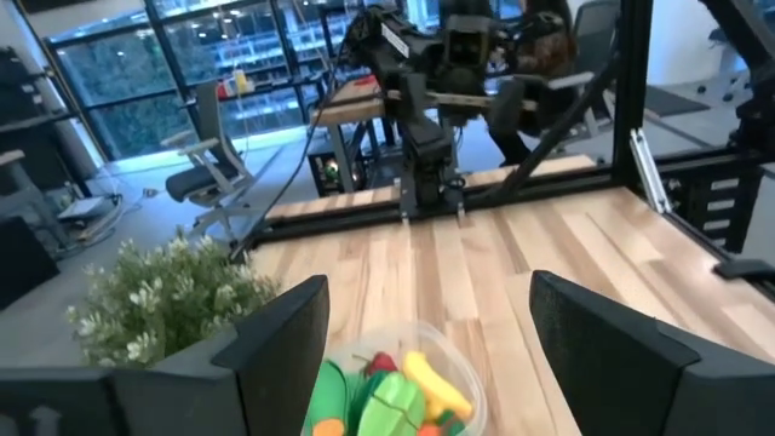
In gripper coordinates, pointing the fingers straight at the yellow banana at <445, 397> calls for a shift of 40 mm to the right and 230 mm down.
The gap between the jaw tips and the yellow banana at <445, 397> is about 305 mm.
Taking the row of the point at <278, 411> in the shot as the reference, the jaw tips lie above it.
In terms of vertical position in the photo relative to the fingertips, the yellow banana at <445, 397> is further down.
